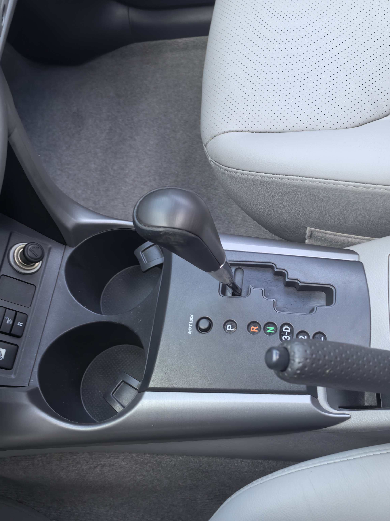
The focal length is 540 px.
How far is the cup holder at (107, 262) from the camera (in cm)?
55.1
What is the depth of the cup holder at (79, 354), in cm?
51.2
